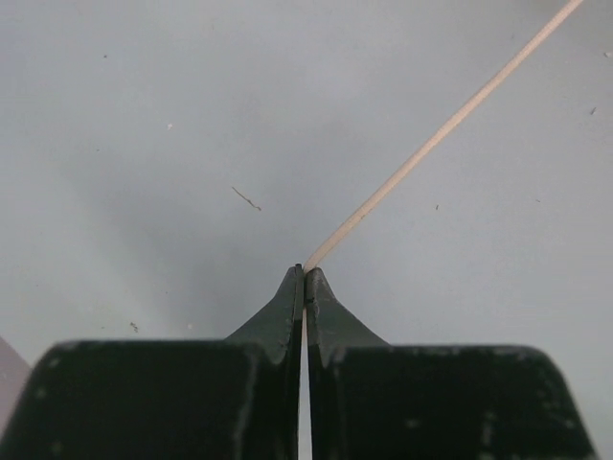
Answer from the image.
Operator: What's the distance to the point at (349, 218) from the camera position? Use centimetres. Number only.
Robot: 23.7
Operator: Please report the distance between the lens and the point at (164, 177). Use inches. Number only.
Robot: 10.3
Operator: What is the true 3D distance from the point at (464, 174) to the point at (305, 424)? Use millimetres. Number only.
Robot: 175
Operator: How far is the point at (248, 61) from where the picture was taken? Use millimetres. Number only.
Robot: 236
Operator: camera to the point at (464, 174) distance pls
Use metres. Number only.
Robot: 0.218
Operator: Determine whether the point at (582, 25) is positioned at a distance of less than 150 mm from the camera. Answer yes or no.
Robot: no
